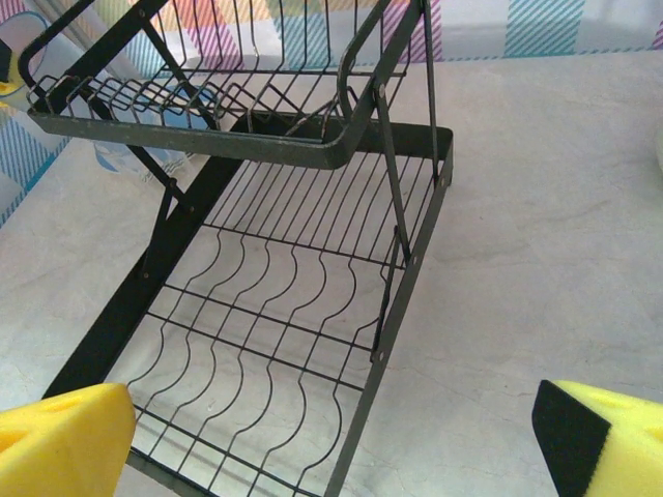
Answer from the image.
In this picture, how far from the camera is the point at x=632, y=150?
About 43.6 centimetres.
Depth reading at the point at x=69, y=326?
About 51.7 centimetres.
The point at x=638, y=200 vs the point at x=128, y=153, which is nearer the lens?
The point at x=638, y=200.
